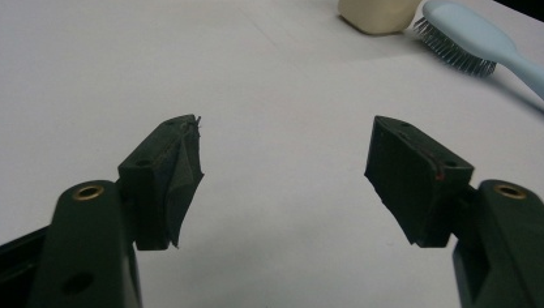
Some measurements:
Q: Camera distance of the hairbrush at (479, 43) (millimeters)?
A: 301 mm
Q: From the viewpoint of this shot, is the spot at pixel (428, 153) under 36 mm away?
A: no
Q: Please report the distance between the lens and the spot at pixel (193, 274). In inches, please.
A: 5.2 in
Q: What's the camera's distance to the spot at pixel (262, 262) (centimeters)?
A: 14.1 cm
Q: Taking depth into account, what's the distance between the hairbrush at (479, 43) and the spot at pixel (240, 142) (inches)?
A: 11.3 in
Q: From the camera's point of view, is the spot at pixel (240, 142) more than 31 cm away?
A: no
